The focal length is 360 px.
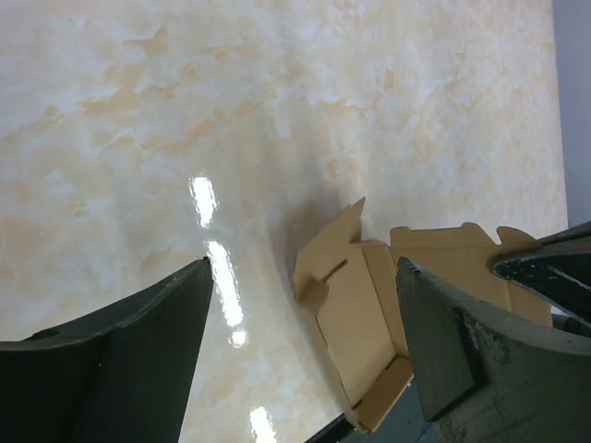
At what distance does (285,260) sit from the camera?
273 millimetres

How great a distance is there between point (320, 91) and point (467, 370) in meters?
0.250

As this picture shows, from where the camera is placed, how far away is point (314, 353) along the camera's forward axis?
0.959 feet

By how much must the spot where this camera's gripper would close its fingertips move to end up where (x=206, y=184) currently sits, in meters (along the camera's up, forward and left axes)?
(0.044, 0.085, 0.062)

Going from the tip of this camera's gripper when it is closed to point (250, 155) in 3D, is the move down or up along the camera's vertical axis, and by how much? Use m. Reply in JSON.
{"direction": "up", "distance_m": 0.066}

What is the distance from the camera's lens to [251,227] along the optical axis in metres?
0.255

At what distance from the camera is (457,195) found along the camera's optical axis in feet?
1.352

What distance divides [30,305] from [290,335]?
0.548ft

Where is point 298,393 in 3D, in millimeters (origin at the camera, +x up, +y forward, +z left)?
(-135, 283, 1)

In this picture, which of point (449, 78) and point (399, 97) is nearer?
point (399, 97)

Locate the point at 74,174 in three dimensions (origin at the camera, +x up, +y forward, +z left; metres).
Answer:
(0.025, 0.191, 0.121)

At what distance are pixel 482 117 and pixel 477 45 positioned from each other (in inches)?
3.39

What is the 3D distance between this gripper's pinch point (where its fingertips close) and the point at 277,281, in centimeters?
12.4

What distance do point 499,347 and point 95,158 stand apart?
20.6 centimetres

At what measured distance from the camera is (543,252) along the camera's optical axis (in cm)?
22.1

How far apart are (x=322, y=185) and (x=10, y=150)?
19.9 centimetres

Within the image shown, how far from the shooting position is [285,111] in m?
0.270

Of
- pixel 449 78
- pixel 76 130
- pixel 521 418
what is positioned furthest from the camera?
pixel 449 78

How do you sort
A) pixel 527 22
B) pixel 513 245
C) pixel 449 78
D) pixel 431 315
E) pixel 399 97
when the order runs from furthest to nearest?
pixel 527 22 → pixel 449 78 → pixel 399 97 → pixel 513 245 → pixel 431 315

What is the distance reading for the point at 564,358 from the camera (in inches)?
2.05

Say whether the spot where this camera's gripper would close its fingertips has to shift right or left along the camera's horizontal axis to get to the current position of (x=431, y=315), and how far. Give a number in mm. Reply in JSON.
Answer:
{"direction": "right", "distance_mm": 38}

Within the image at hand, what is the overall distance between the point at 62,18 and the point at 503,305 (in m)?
0.321

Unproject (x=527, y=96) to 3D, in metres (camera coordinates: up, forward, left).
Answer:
(0.183, 0.519, -0.331)

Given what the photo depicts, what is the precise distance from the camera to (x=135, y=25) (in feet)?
0.678

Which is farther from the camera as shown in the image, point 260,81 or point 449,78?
point 449,78

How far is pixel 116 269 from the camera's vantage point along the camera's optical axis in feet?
0.669
